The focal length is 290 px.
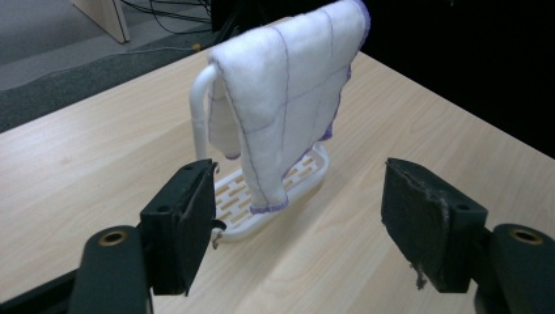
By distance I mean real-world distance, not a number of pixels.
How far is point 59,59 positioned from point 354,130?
1.547m

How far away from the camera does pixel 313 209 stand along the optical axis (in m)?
0.323

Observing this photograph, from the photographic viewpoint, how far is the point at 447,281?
6.8cm

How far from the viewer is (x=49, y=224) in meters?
0.272

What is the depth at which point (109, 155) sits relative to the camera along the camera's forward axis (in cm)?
33.1

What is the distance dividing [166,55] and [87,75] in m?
0.381

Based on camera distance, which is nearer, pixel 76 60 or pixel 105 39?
pixel 76 60

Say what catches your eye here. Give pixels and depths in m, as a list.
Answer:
- cloth (288,84): 0.178 m

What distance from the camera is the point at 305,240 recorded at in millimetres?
299

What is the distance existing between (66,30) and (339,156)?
177.4 cm

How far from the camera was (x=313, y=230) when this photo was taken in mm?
307

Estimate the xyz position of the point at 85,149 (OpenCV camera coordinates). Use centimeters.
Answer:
(-22.5, -0.9, 33.1)

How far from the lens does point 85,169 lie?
1.032ft

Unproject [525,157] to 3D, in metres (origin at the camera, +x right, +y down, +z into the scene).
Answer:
(0.372, 0.001, 0.423)

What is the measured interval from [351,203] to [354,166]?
0.056m

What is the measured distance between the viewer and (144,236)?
66mm

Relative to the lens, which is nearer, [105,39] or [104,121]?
[104,121]

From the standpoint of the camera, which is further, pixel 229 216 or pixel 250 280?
pixel 229 216
